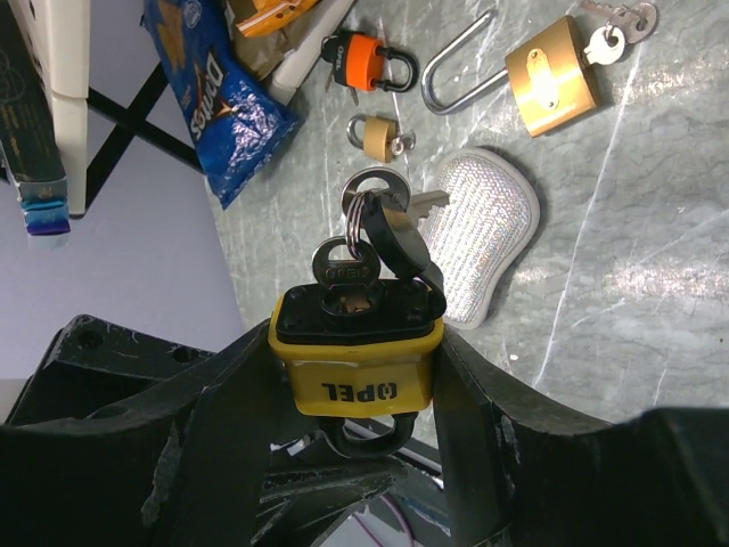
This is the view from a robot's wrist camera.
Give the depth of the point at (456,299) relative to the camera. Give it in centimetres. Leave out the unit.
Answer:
38.3
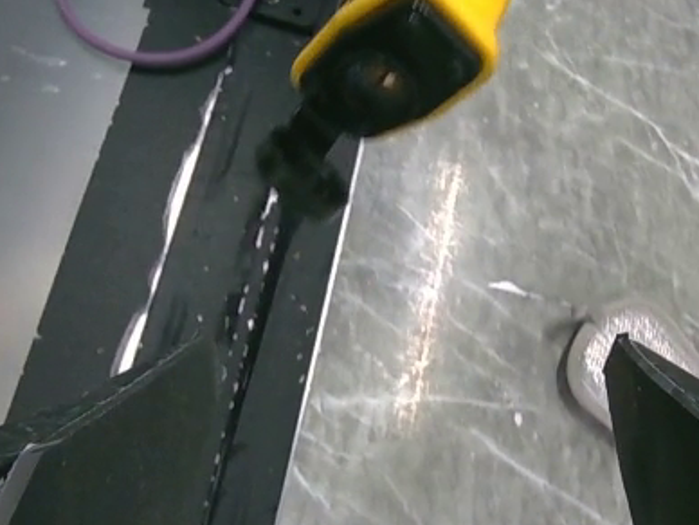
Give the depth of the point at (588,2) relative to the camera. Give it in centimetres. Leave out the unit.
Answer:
56.1
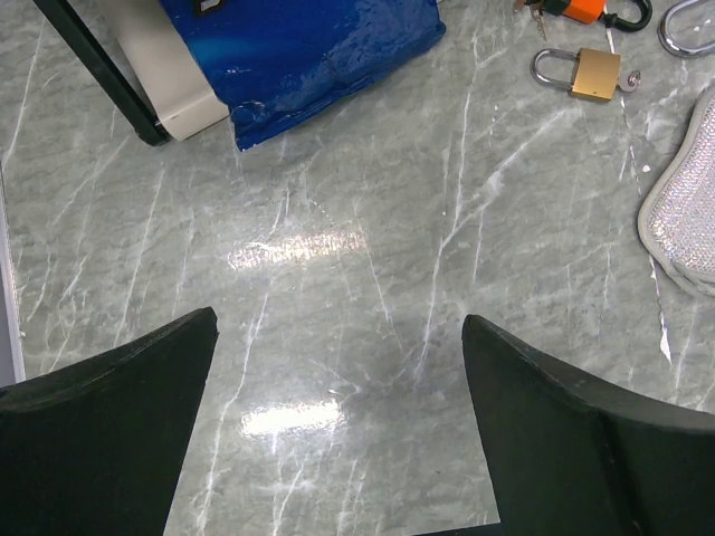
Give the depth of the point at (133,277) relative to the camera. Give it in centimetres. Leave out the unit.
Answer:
34.6
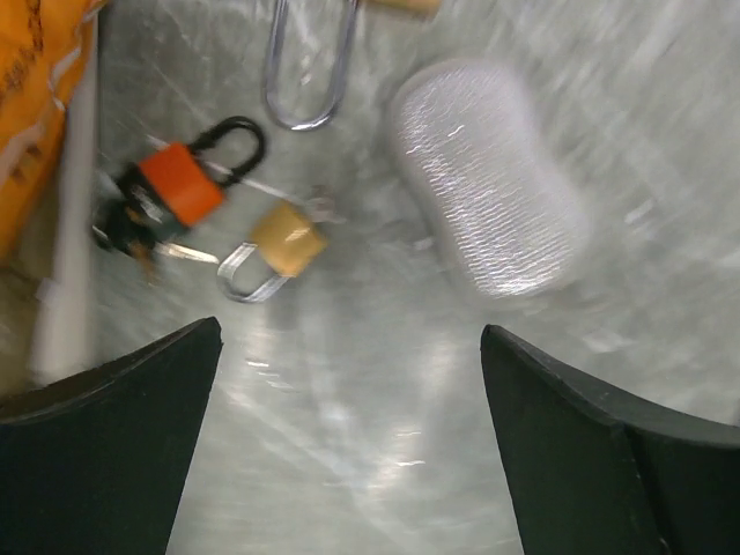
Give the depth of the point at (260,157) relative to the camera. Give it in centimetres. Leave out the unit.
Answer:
26.8
